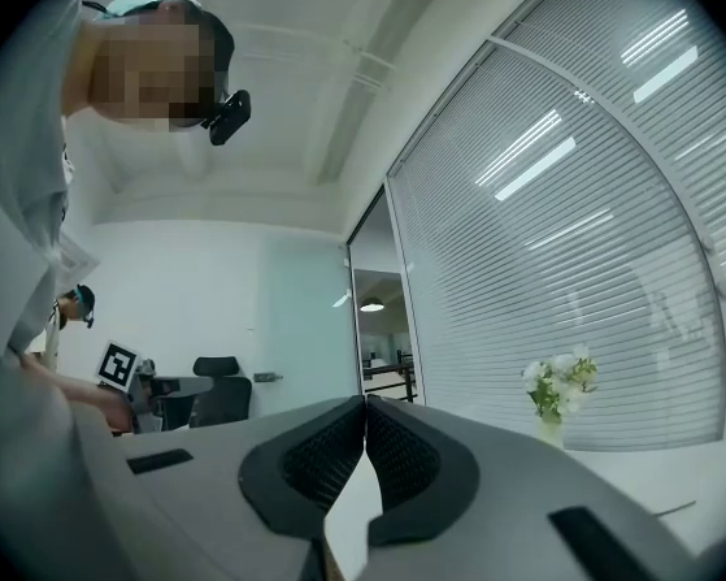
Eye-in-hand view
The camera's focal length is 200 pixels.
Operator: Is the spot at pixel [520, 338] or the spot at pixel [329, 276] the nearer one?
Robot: The spot at pixel [520, 338]
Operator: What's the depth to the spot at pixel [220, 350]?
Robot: 135 centimetres
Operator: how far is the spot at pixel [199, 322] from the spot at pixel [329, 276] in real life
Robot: 124 centimetres
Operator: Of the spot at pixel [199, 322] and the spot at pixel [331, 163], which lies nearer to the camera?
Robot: The spot at pixel [199, 322]
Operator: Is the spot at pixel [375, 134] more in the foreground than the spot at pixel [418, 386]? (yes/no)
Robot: No
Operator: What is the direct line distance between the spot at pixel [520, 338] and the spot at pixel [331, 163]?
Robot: 275 centimetres
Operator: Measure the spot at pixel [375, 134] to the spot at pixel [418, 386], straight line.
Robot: 203 centimetres
